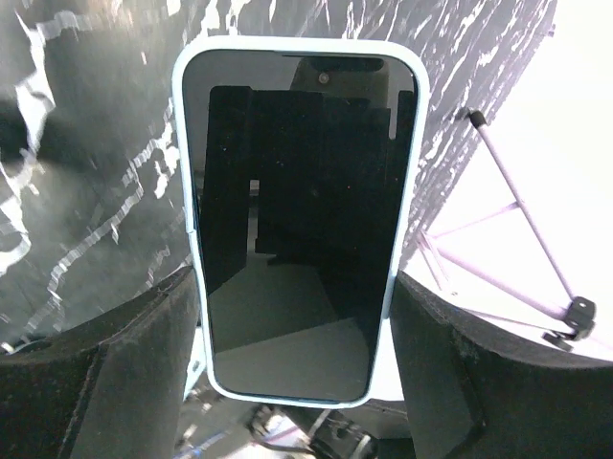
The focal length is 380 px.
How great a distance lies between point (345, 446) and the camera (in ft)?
1.635

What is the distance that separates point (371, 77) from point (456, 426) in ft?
0.316

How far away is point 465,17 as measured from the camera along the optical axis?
38.4 centimetres

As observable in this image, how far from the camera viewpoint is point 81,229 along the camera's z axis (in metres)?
0.176

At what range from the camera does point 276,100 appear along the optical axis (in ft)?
0.383

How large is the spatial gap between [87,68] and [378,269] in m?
0.135

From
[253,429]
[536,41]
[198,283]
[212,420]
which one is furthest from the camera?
[536,41]

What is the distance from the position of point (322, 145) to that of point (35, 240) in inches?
5.21

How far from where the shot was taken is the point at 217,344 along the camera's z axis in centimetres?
16.2

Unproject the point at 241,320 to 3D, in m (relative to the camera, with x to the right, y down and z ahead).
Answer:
(-0.024, 0.037, 0.156)

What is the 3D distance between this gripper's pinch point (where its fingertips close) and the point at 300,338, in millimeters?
28

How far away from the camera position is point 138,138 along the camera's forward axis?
0.174m

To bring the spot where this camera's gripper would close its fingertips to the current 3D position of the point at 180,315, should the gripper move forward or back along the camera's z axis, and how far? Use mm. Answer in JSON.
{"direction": "back", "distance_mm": 31}

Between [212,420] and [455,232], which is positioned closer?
[212,420]

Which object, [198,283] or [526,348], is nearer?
[526,348]

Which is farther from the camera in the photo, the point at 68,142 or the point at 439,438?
the point at 68,142

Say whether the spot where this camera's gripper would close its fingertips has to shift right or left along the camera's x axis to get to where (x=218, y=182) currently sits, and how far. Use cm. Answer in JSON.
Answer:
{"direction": "left", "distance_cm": 2.6}

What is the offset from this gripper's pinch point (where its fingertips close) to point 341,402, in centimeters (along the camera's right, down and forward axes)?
(2.1, 6.0, 2.3)

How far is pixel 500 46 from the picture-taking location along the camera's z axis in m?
0.523

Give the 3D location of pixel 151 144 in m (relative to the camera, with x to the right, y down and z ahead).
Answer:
(-0.072, -0.043, 0.182)

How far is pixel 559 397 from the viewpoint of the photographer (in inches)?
2.01

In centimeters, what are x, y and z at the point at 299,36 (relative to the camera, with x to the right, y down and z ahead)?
(0.0, -11.5, 22.0)

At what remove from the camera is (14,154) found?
0.139 m

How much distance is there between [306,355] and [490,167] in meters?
0.726

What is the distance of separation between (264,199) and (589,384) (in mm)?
102

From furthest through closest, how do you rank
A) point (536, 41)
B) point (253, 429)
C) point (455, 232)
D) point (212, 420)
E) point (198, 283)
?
point (536, 41), point (455, 232), point (253, 429), point (212, 420), point (198, 283)

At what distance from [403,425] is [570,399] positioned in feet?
0.836
